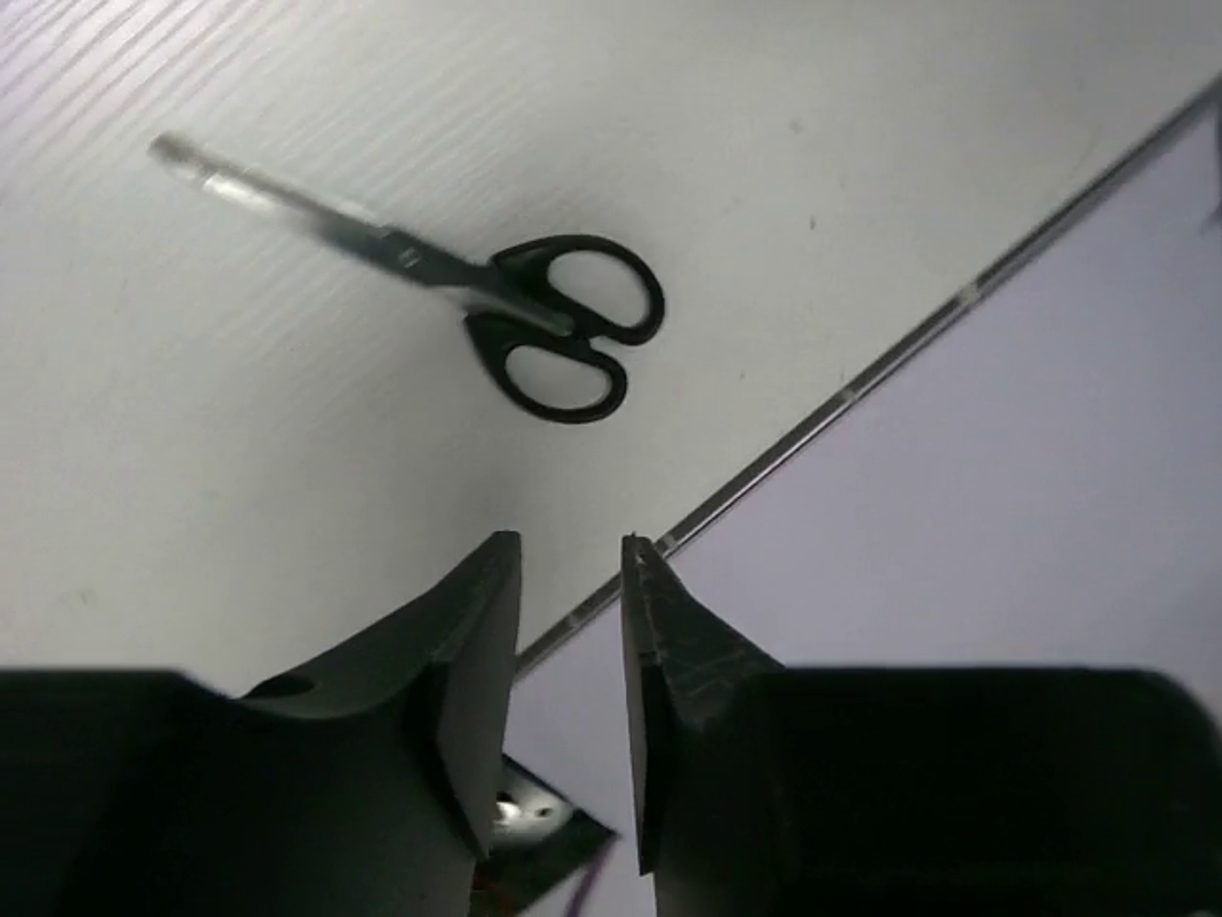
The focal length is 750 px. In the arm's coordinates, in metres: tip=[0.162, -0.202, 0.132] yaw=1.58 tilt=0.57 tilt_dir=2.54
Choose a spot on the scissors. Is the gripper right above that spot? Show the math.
Scissors: pixel (516, 310)
Where the gripper would land: (458, 377)
Error right in the picture ≈ 0.019 m
Error up in the picture ≈ 0.023 m
Picture right, in the arm's axes = (cos(yaw), sin(yaw)) = (cos(1.58), sin(1.58)) = (-0.009, 1.000)
Picture up, in the arm's axes = (-sin(yaw), cos(yaw)) = (-1.000, -0.009)
Move = error right · picture right + error up · picture up = 0.019 · (-0.009, 1.000) + 0.023 · (-1.000, -0.009) = (-0.023, 0.019) m
New position = tip + move = (0.162, -0.202) + (-0.023, 0.019) = (0.139, -0.183) m
Length of the move = √((-0.023)² + 0.019²) = 0.030 m
Lined up (within 0.02 m)? 0.030 ≥ 0.02, so no
